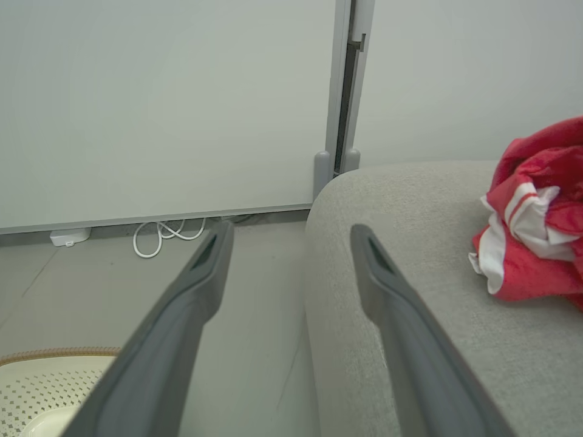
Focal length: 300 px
1. Can you tell me which is farther away, point <476, 266> or point <521, 175>?
Point <476, 266>.
2. What's the additional depth of point <311, 49> compared with point <506, 367>?
15 in.
3. Which is at less depth: point <545, 255> or point <310, 310>?
Point <545, 255>.
4. Please report the distance between the lens and point <342, 67>.
25 in.
5. If I drew a straight line from point <506, 367> to point <521, 175>, how long would it be?
6 in.
6. Distance, point <310, 310> to point <342, 67>?
20 in.
